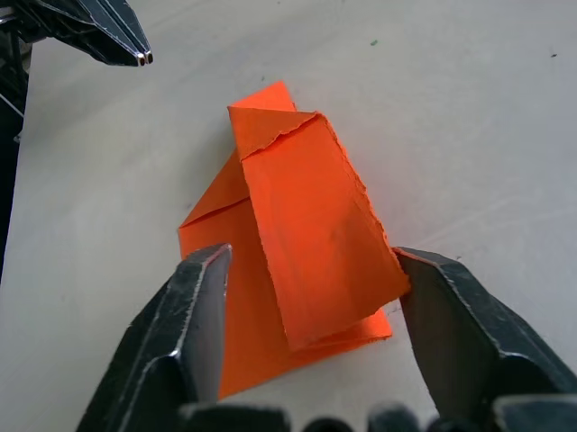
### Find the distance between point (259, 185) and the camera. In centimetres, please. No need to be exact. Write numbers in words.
thirteen centimetres

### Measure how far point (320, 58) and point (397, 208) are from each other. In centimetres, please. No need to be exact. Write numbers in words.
eleven centimetres

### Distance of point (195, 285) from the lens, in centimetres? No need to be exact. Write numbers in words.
seven centimetres

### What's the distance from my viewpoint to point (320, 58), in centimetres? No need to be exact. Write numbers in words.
nineteen centimetres

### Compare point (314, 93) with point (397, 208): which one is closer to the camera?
point (397, 208)

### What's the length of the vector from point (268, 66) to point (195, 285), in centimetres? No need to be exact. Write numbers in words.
seventeen centimetres

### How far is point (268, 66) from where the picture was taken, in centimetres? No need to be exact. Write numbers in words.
twenty-one centimetres

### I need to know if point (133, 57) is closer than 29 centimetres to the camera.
yes

